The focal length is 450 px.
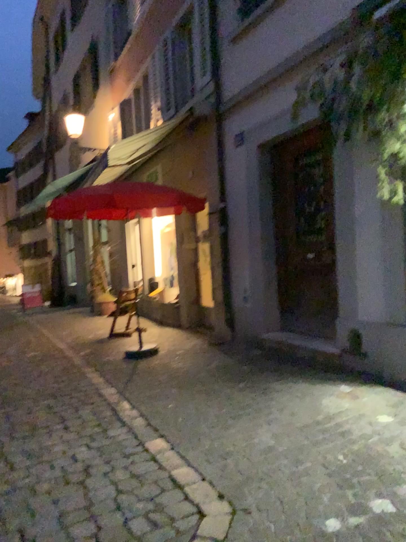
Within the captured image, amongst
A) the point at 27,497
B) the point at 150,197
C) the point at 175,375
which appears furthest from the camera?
the point at 150,197

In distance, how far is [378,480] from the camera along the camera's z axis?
2301 mm

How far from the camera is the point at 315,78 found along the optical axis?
158 inches

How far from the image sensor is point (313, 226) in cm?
478

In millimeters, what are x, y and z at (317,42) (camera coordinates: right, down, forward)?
(1091, -2110, 4258)

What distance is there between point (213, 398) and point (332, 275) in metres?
1.82

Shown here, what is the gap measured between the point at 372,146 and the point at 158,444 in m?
2.84

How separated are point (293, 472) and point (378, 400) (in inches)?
45.0

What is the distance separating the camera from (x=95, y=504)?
2309 mm

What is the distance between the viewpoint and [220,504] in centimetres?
224

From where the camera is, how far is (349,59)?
11.4 feet

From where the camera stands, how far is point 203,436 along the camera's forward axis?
9.91 ft

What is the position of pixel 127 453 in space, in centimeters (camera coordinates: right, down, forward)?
(-48, 120, 288)

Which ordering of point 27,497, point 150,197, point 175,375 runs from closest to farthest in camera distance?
1. point 27,497
2. point 175,375
3. point 150,197

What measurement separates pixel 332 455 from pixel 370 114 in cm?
249

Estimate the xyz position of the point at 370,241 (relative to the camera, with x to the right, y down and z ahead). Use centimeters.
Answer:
(142, -20, 380)

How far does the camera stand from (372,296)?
3.83 m

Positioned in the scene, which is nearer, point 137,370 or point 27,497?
point 27,497

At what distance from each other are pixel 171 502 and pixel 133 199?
3256 millimetres

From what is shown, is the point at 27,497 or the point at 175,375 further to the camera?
the point at 175,375

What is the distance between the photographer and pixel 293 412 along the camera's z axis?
10.6ft

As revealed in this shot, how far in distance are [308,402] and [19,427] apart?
2.20 metres
